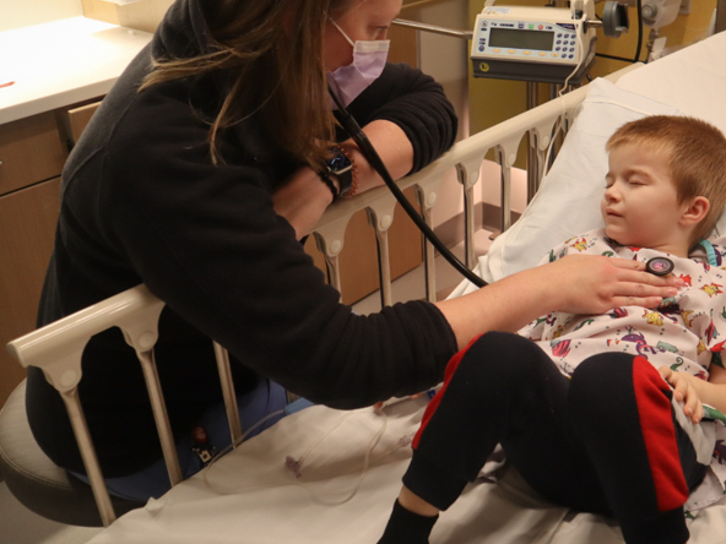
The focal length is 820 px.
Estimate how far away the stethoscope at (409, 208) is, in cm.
119.3
